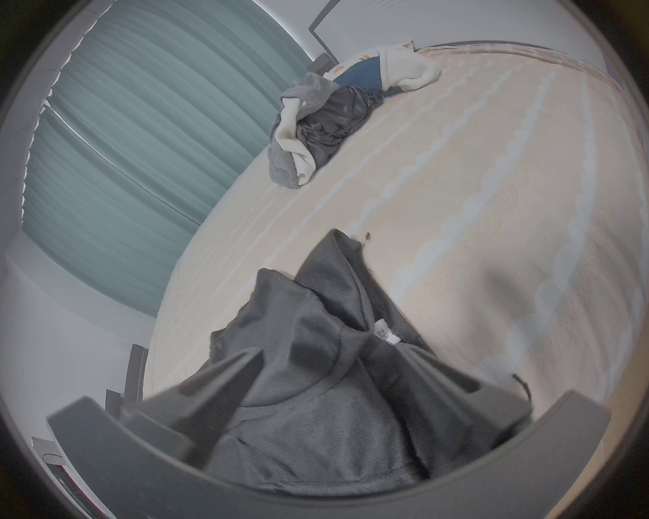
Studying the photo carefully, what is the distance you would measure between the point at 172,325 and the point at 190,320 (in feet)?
0.79

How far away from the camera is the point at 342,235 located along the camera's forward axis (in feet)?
0.52

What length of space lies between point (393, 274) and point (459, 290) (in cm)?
4.6

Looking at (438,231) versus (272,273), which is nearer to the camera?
(438,231)

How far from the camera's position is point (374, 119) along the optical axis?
27.3cm

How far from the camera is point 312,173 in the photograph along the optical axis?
0.28 meters

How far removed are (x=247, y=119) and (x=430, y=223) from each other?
1597mm

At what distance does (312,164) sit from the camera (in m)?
0.27

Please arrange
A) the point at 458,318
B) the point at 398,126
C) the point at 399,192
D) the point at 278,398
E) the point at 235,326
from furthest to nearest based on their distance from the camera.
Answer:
the point at 398,126 → the point at 235,326 → the point at 399,192 → the point at 278,398 → the point at 458,318

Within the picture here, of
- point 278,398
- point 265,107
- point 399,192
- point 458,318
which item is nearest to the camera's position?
point 458,318

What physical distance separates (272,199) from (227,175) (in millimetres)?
1303

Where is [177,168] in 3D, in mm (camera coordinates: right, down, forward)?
(-1203, -740, 1064)

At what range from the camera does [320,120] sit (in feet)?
0.85

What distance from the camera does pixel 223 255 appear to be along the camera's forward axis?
38.6cm

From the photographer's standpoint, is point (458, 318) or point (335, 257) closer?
point (458, 318)

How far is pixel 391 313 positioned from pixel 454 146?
0.590ft

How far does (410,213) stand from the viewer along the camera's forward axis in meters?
0.14

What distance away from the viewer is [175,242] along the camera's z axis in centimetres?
138.6

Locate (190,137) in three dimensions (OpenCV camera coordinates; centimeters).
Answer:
(-104.5, -94.9, 97.8)

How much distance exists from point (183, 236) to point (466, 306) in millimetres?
1967

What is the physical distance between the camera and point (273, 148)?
11.86 inches

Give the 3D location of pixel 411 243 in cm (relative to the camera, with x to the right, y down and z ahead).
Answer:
(6.6, -1.2, 12.4)

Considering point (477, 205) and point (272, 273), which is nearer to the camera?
point (477, 205)
